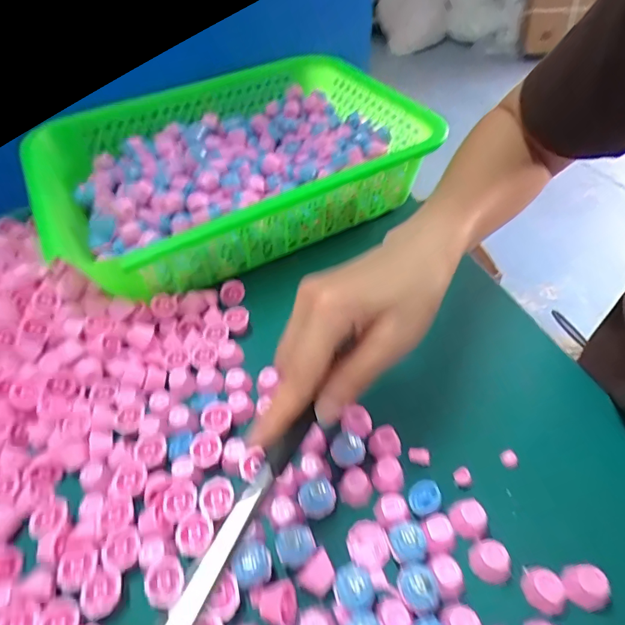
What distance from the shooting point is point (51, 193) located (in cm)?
41.8

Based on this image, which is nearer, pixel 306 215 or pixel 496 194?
pixel 496 194

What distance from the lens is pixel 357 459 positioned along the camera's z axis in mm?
280

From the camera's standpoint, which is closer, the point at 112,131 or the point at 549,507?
the point at 549,507

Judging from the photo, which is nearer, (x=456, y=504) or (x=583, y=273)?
(x=456, y=504)

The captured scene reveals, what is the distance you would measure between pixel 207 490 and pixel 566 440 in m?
0.23

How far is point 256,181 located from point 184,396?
0.675 ft

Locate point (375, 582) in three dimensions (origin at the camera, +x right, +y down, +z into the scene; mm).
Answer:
(35, 147, 246)

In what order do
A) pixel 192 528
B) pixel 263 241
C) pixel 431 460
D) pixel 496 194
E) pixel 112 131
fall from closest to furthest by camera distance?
pixel 192 528, pixel 431 460, pixel 496 194, pixel 263 241, pixel 112 131

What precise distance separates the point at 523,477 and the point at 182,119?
483mm

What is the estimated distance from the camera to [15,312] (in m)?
0.35

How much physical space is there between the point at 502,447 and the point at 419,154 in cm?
25.4

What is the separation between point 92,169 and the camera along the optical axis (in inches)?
19.15

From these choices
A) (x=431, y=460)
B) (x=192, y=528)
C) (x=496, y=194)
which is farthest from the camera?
(x=496, y=194)

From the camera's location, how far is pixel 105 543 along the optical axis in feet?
0.85

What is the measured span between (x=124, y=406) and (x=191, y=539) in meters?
0.11

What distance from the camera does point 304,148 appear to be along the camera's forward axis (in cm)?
50.6

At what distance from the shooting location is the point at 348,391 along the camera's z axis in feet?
0.78

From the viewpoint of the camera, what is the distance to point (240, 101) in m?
0.54

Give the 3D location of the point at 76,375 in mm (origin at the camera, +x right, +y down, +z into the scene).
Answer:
(-171, 45, 326)

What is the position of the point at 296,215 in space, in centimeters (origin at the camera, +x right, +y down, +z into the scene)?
(-1.4, -8.4, 39.0)

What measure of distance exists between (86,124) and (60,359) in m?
0.27

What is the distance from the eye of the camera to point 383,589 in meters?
0.24
